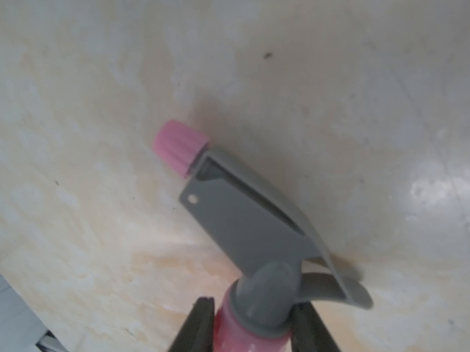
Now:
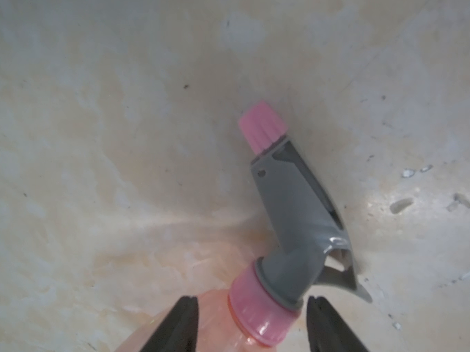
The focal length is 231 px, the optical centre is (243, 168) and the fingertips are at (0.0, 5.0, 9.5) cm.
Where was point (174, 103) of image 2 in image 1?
[246, 79]
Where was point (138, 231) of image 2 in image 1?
[184, 235]
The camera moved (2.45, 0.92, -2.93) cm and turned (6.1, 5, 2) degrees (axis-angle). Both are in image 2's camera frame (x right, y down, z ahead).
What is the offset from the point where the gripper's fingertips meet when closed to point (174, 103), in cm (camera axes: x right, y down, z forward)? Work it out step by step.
Same point in image 1: (246, 79)
Lens distortion: small
Corrected for the turn = (246, 79) rotated by (-6.1, -5, -2) degrees = (223, 106)
Disparity in x = 223 - 174 = 49 px
Pixels from centre = 223 - 243 = -20 px
Depth = (focal length * move right - pixels from centre * move ahead) / disparity = (231 * 2.45 - (-20) * (-2.93)) / 49 = (565.95 - 58.6) / 49 = 507.35 / 49 = 10.4 cm
Right of the camera ≈ -3.1 cm
Down from the camera ≈ -2.7 cm
From the fingertips = (right, down, depth) - fingertips = (-3.1, -2.7, 10.4) - (0.0, 5.0, 9.5) = (-3.1, -7.7, 0.9) cm
Would closing now pinch that exact spot? no
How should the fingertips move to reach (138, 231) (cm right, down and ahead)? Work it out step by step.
Same point in image 1: (184, 235)
Lens distortion: small
Corrected for the turn = (184, 235) rotated by (-6.1, -5, -2) degrees = (162, 267)
Disparity in y = 267 - 231 = 36 px
Pixels from centre = 267 - 168 = 99 px
Depth = (focal length * move down - pixels from centre * move ahead) / disparity = (231 * 0.92 - 99 * (-2.93)) / 36 = (212.52 - (-290.07)) / 36 = 502.59 / 36 = 14.0 cm
Right of the camera ≈ -6.4 cm
Down from the camera ≈ 3.6 cm
From the fingertips = (right, down, depth) - fingertips = (-6.4, 3.6, 14.0) - (0.0, 5.0, 9.5) = (-6.4, -1.4, 4.5) cm
Would closing now pinch that exact spot? no
